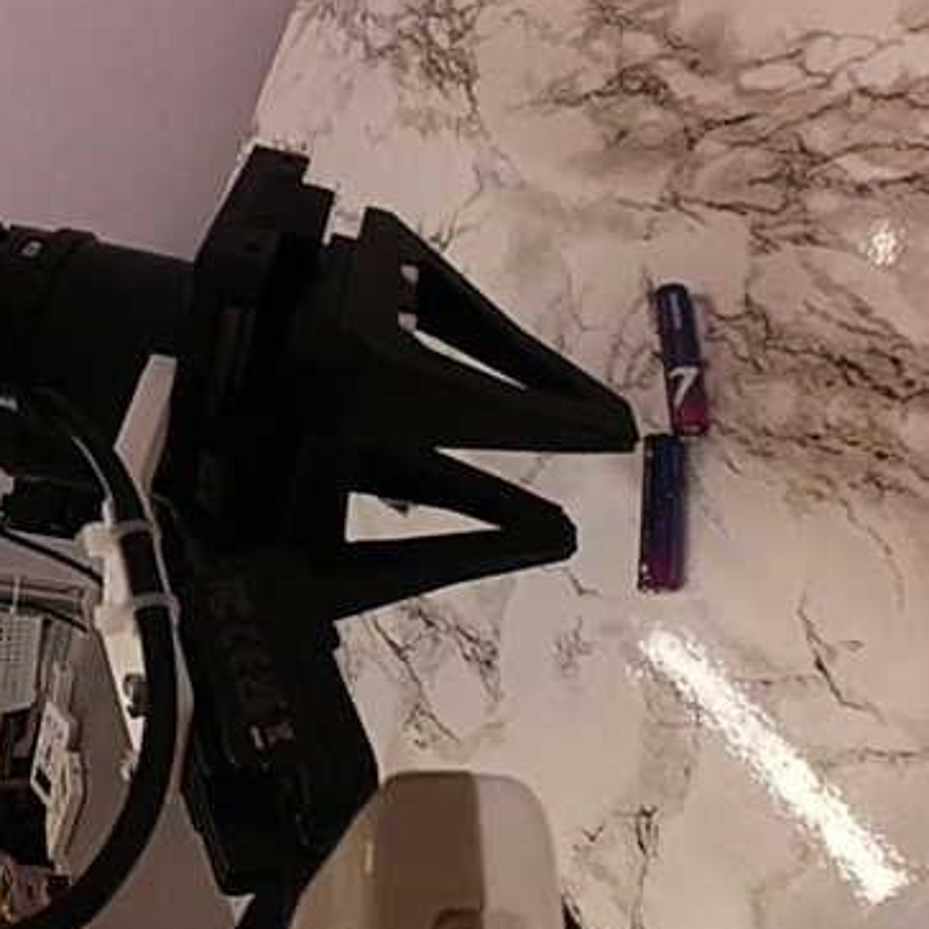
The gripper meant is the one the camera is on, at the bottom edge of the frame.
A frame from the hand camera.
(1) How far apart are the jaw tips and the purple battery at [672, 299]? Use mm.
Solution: 187
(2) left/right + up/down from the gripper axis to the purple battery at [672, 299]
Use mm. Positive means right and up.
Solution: [80, 27]
